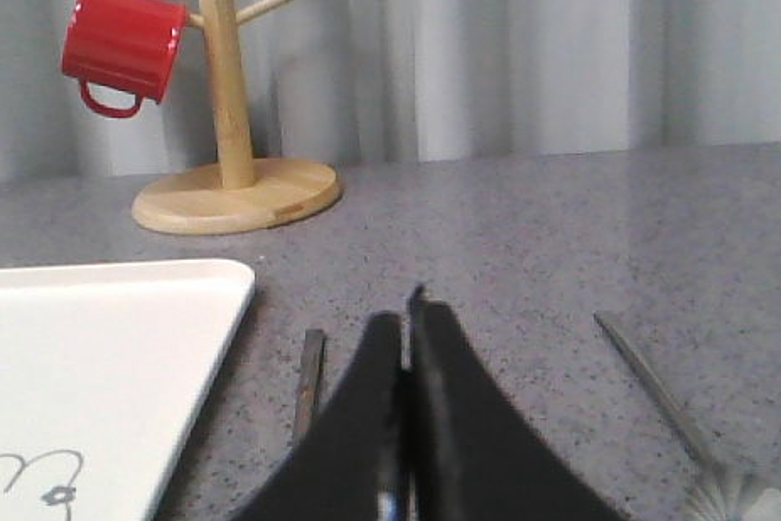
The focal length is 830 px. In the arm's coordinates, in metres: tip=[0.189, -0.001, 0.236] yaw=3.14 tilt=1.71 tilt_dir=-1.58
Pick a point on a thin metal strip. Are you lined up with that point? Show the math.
Thin metal strip: pixel (390, 501)
Where the gripper would land if lowered straight down: below the image
Error right in the image ~ -0.002 m
Error up in the image ~ -0.045 m, after correcting for the viewing angle (in raw pixels, the point is above the landing spot)
Image right, in the arm's axes = (cos(yaw), sin(yaw)) = (cos(3.14), sin(3.14)) = (-1.000, 0.002)
Image up, in the arm's axes = (-sin(yaw), cos(yaw)) = (-0.002, -1.000)
Move = error right * image right + error up * image up = -0.002 * (-1.000, 0.002) + (-0.045) * (-0.002, -1.000) = (0.002, 0.045) m
Target = tip + move = (0.189, -0.001) + (0.002, 0.045) = (0.191, 0.044) m
Length of the move = sqrt(0.002**2 + 0.045**2) = 0.045 m
Lined up (within 0.02 m)? 0.045 >= 0.02, so no
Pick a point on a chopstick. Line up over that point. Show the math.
Chopstick: pixel (311, 373)
Where the gripper would land if lowered straight down: below the image
Error right in the image ~ -0.055 m
Error up in the image ~ 0.229 m
Image right, in the arm's axes = (cos(yaw), sin(yaw)) = (cos(3.14), sin(3.14)) = (-1.000, 0.002)
Image up, in the arm's axes = (-sin(yaw), cos(yaw)) = (-0.002, -1.000)
Move = error right * image right + error up * image up = -0.055 * (-1.000, 0.002) + 0.229 * (-0.002, -1.000) = (0.055, -0.229) m
Target = tip + move = (0.189, -0.001) + (0.055, -0.229) = (0.244, -0.230) m
Length of the move = sqrt(0.055**2 + (-0.229)**2) = 0.236 m
Lined up before moving (within 0.02 m)? 0.236 >= 0.02, so no
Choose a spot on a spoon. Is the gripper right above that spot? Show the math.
Spoon: pixel (705, 474)
Where the gripper would land if lowered straight down: below the image
Error right in the image ~ 0.087 m
Error up in the image ~ 0.143 m
Image right, in the arm's axes = (cos(yaw), sin(yaw)) = (cos(3.14), sin(3.14)) = (-1.000, 0.002)
Image up, in the arm's axes = (-sin(yaw), cos(yaw)) = (-0.002, -1.000)
Move = error right * image right + error up * image up = 0.087 * (-1.000, 0.002) + 0.143 * (-0.002, -1.000) = (-0.087, -0.143) m
Target = tip + move = (0.189, -0.001) + (-0.087, -0.143) = (0.102, -0.144) m
Length of the move = sqrt((-0.087)**2 + (-0.143)**2) = 0.167 m
Lined up (within 0.02 m)? 0.167 >= 0.02, so no
